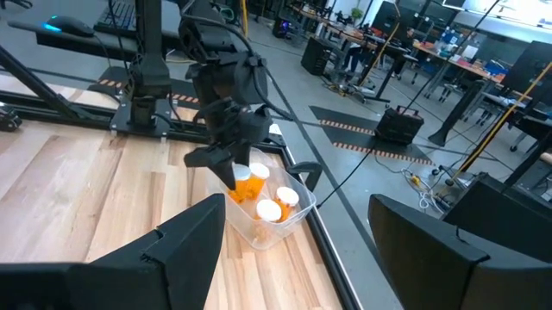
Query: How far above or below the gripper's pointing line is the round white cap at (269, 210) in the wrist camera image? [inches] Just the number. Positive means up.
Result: -8.2
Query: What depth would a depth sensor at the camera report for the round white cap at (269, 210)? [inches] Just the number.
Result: 19.4
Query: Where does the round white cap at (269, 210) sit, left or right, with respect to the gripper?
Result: left
